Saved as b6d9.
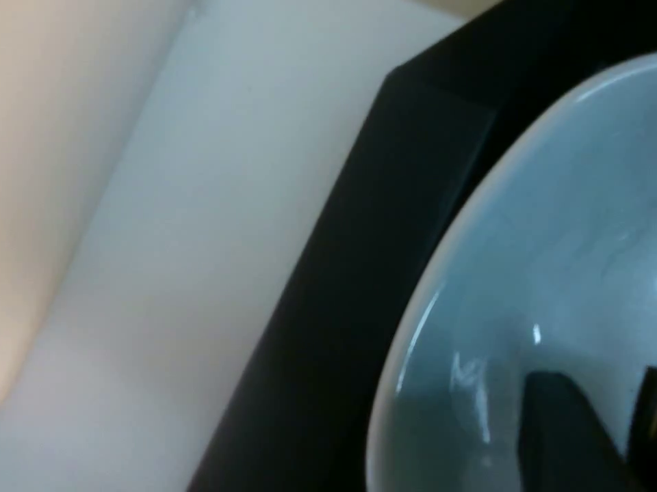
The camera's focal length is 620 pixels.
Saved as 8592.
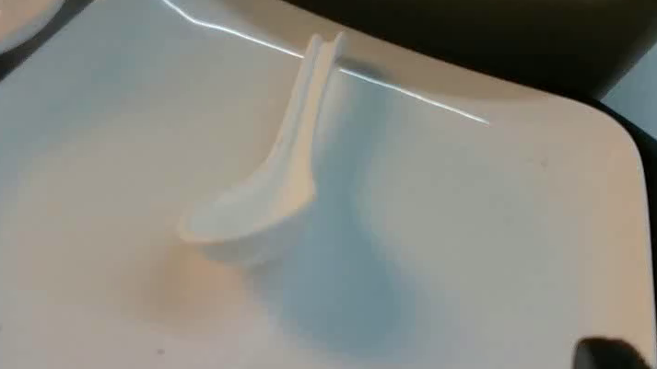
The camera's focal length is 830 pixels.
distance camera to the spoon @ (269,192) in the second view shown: 314 mm
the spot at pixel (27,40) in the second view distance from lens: 324 mm
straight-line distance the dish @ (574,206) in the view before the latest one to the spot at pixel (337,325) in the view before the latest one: 54 mm
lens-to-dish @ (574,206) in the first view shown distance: 120 mm
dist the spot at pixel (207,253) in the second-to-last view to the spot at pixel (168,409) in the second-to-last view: 41 mm
